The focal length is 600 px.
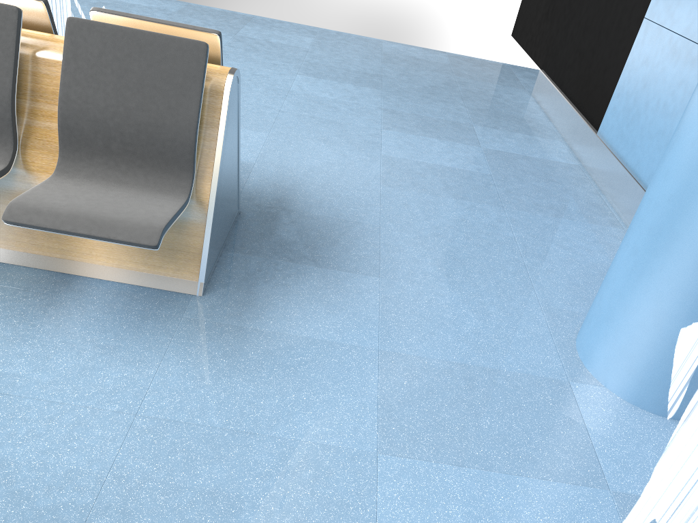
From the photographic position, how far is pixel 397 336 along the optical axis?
2.35 meters

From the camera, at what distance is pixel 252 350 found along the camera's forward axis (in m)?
2.14

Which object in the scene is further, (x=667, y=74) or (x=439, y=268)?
(x=667, y=74)

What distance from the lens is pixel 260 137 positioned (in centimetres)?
382

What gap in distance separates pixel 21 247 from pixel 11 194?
20 centimetres

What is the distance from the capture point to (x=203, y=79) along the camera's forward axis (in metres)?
2.13

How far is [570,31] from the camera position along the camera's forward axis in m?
6.29

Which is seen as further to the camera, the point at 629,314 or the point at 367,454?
the point at 629,314

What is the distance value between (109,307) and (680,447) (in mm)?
1846

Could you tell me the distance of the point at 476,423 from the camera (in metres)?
2.03

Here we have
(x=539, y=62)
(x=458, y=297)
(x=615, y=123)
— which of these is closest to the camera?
(x=458, y=297)

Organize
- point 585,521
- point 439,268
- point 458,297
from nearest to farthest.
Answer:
point 585,521 → point 458,297 → point 439,268

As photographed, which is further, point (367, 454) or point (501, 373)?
point (501, 373)

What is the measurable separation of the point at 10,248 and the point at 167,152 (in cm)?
73

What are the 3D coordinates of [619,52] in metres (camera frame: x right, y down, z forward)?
(2.25, -1.73, 5.02)

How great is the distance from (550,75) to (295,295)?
17.5ft

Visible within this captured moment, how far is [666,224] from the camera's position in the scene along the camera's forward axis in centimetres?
202

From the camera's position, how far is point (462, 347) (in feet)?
7.76

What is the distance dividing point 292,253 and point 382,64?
3813mm

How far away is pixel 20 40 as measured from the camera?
2117mm

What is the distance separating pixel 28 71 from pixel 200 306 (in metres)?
1.05

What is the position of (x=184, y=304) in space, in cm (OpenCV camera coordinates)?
(-63, 16, 230)

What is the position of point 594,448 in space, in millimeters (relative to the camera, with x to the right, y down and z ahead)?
(821, 627, 2025)
